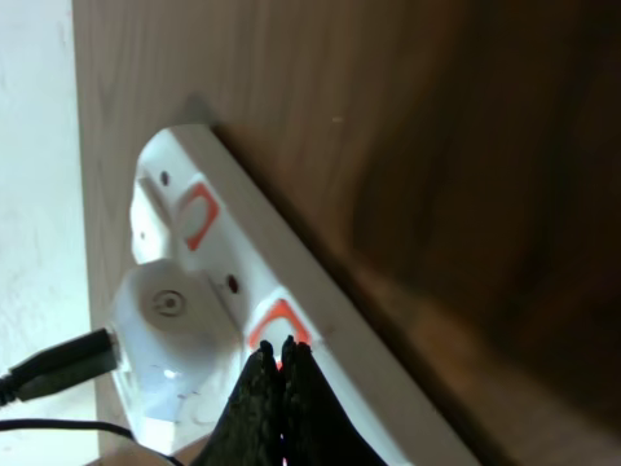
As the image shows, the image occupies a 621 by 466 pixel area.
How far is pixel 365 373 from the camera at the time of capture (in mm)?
110

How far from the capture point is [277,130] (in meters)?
0.14

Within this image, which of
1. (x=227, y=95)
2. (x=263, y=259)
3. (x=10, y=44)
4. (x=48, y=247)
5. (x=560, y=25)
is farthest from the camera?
(x=48, y=247)

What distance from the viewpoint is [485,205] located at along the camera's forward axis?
8.9cm

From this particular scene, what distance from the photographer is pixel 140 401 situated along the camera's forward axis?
120mm

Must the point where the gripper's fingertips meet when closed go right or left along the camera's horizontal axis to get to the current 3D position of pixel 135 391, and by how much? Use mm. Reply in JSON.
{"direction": "left", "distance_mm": 42}

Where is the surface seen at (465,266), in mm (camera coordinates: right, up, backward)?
(34, -7, -96)

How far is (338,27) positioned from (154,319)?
93 millimetres

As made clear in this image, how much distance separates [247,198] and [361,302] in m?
0.05

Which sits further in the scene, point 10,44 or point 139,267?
point 10,44

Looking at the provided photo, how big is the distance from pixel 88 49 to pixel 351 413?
0.30 meters

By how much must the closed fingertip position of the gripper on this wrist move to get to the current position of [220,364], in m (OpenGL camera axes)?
(-0.017, -0.005, -0.029)

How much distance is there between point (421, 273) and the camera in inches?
4.16

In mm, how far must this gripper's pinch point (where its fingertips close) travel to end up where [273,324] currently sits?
30

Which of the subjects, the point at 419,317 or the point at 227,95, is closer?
the point at 419,317

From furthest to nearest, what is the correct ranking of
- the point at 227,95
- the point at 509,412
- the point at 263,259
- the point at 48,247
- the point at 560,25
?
the point at 48,247 → the point at 227,95 → the point at 263,259 → the point at 509,412 → the point at 560,25

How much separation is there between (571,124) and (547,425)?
59 mm

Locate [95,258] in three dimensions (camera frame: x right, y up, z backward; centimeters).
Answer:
(-23.2, -2.7, -42.9)

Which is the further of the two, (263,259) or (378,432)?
(263,259)

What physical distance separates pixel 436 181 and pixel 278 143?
5.8cm

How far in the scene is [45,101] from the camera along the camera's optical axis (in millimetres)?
337

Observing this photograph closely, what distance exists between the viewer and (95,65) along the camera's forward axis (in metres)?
0.27

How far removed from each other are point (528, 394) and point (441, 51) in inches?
2.88

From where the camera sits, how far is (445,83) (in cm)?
9.0

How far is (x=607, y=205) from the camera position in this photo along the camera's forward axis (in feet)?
0.24

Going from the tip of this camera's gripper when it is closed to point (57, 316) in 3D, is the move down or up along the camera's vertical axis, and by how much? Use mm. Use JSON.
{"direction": "down", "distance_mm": 82}

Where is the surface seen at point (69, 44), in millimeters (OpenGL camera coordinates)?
(-194, 151, -316)
